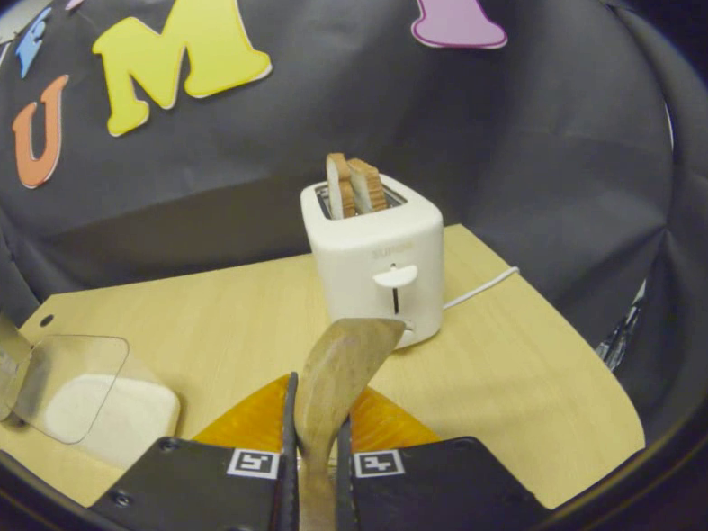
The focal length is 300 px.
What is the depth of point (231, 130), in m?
0.408
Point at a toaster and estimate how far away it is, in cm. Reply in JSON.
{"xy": [380, 267], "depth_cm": 24.9}
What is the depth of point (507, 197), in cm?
41.6
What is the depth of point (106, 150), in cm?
44.4
